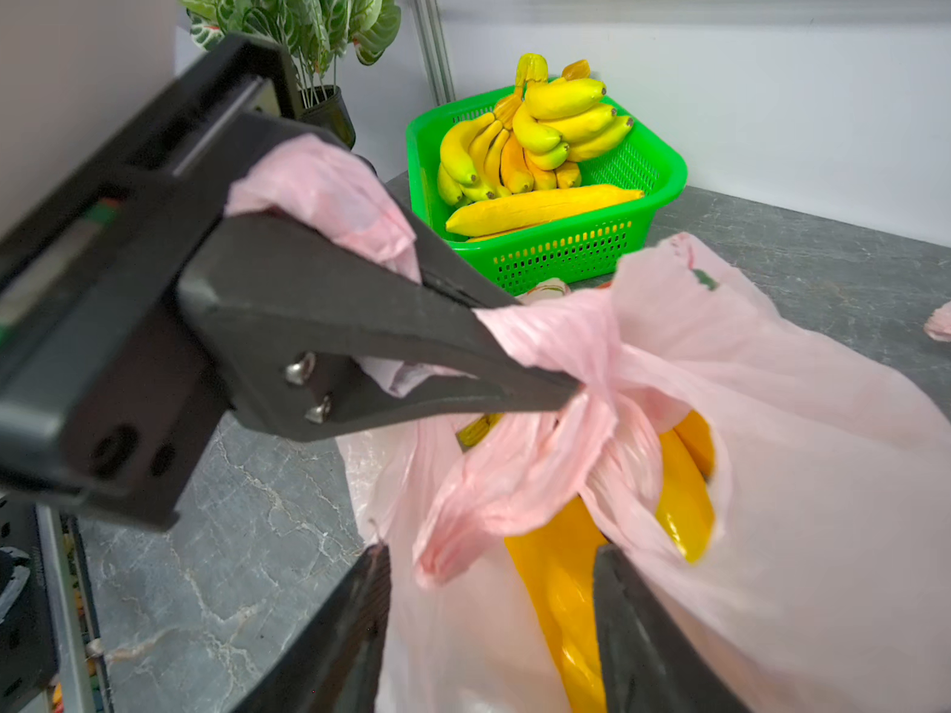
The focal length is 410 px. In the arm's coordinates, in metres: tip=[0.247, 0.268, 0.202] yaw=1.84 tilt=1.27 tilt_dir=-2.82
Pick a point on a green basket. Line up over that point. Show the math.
Green basket: at (571, 250)
Where the gripper would land: (552, 699)
Error right in the image ~ 0.058 m
Error up in the image ~ 0.307 m
Image right, in the arm's axes = (cos(yaw), sin(yaw)) = (cos(1.84), sin(1.84)) = (-0.266, 0.964)
Image up, in the arm's axes = (-sin(yaw), cos(yaw)) = (-0.964, -0.266)
Move = error right * image right + error up * image up = 0.058 * (-0.266, 0.964) + 0.307 * (-0.964, -0.266) = (-0.311, -0.026) m
Target = tip + move = (0.247, 0.268) + (-0.311, -0.026) = (-0.064, 0.242) m
Length of the move = sqrt((-0.311)**2 + (-0.026)**2) = 0.312 m
Lined up before the move (within 0.02 m)? 0.312 >= 0.02, so no
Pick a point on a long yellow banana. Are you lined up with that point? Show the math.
Long yellow banana: at (523, 209)
Where the gripper would land: (552, 699)
Error right in the image ~ 0.016 m (measured parallel to the ground, though from here the point appears left of the landing spot)
Error up in the image ~ 0.360 m
Image right, in the arm's axes = (cos(yaw), sin(yaw)) = (cos(1.84), sin(1.84)) = (-0.266, 0.964)
Image up, in the arm's axes = (-sin(yaw), cos(yaw)) = (-0.964, -0.266)
Move = error right * image right + error up * image up = 0.016 * (-0.266, 0.964) + 0.360 * (-0.964, -0.266) = (-0.351, -0.080) m
Target = tip + move = (0.247, 0.268) + (-0.351, -0.080) = (-0.104, 0.188) m
Length of the move = sqrt((-0.351)**2 + (-0.080)**2) = 0.360 m
Lined up (within 0.02 m)? 0.360 >= 0.02, so no
